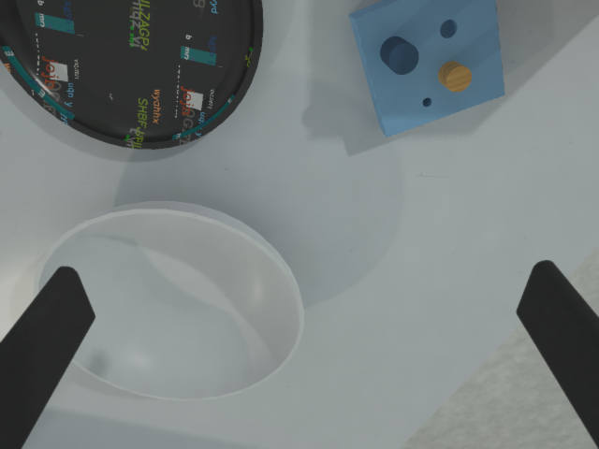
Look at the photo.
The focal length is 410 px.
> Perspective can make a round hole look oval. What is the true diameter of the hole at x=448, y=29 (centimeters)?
0.9 cm
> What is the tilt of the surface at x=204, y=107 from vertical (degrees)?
61 degrees
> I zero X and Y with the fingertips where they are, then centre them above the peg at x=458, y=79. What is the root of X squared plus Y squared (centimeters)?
8.8 cm
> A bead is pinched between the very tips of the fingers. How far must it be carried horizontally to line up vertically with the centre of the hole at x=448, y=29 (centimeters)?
8.7 cm
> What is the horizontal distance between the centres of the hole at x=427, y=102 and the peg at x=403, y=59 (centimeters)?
3.6 cm
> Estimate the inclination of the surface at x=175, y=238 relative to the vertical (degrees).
86 degrees
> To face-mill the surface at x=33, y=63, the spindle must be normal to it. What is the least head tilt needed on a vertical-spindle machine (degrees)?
33 degrees
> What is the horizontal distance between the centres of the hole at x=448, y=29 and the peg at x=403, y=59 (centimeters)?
3.0 cm
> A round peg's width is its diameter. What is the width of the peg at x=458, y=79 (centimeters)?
1.3 cm
